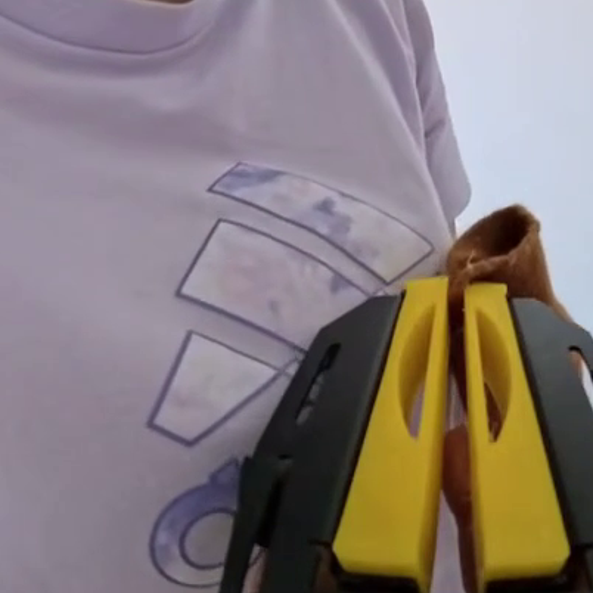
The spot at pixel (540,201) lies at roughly 797 mm from the camera.
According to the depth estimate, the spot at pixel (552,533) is 49 mm from the camera.
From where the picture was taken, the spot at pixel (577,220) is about 741 mm away.
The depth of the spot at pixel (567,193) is 731 mm.
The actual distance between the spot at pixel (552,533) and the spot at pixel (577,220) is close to 911 mm.
